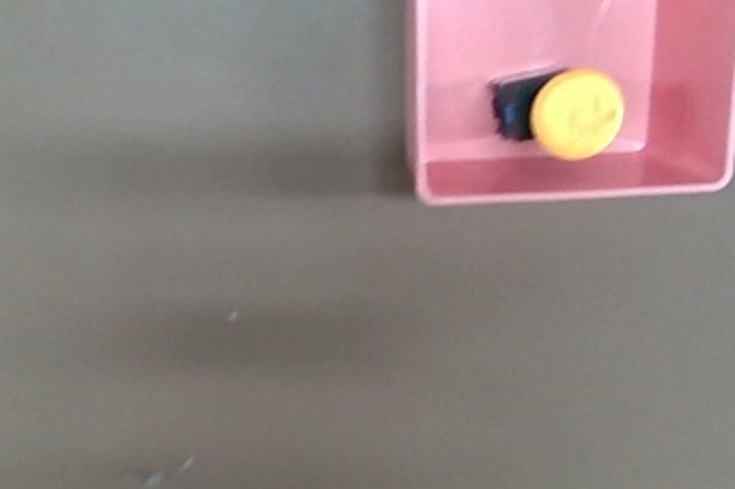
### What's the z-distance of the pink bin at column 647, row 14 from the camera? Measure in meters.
Approx. 0.427 meters.

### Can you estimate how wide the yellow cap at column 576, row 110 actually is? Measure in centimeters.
Approx. 4.0 centimeters.

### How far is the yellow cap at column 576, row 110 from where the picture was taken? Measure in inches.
Approx. 14.2 inches.

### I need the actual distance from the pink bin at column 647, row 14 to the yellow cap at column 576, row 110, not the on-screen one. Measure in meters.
Approx. 0.110 meters.

